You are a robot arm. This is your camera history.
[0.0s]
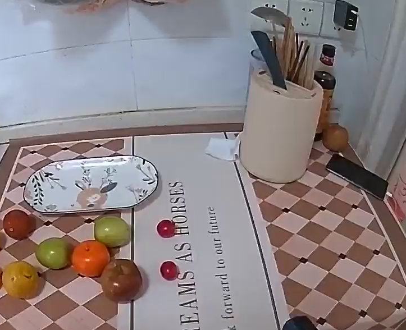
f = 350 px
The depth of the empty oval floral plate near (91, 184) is 0.70 meters.
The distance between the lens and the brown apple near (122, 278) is 0.48 meters.
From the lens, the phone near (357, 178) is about 0.77 meters away.
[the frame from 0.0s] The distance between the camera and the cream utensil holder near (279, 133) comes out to 0.67 meters.
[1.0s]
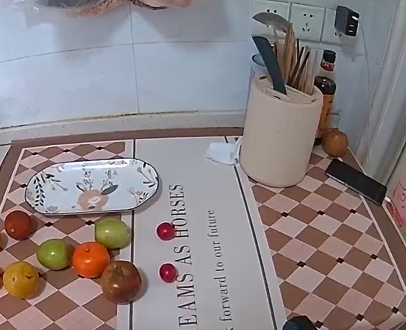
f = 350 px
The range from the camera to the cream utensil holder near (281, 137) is 0.68 meters.
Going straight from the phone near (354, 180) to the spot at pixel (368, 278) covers 0.27 meters.
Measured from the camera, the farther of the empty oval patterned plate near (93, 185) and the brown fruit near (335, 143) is the brown fruit.
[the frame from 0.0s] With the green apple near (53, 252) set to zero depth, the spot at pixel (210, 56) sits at 0.27 meters.
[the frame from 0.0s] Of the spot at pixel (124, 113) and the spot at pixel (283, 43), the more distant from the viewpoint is the spot at pixel (124, 113).
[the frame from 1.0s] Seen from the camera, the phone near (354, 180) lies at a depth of 0.78 meters.
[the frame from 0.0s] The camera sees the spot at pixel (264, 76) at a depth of 0.68 meters.
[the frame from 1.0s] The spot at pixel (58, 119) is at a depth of 0.83 meters.
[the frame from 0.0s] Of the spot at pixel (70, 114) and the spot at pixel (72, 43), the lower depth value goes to the spot at pixel (72, 43).
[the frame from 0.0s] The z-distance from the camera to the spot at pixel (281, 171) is 0.72 meters.
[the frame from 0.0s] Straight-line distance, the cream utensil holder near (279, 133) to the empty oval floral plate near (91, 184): 0.40 meters.
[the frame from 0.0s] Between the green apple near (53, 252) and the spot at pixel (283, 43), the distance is 0.57 meters.
